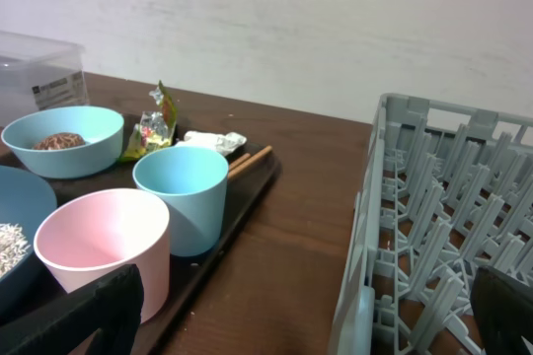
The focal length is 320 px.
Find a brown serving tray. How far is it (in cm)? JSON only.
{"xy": [191, 269], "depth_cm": 28.6}
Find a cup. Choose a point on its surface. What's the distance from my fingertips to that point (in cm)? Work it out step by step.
Where the fingertips would meet: at (310, 293), depth ~ 9.5 cm
Cup: at (181, 173), depth ~ 30.8 cm
Forward = object depth - fingertip depth = 30.8 - 9.5 = 21.3 cm
Right of the fingertips ~ -12.4 cm
Down from the fingertips ~ -3.8 cm
Total distance = sqrt(forward**2 + right**2 + down**2) = sqrt(21.3**2 + (-12.4)**2 + (-3.8)**2) = 24.9 cm
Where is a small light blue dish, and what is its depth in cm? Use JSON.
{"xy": [95, 122], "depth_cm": 42.5}
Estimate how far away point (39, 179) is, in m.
0.289
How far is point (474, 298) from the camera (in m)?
0.083
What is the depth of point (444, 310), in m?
0.216
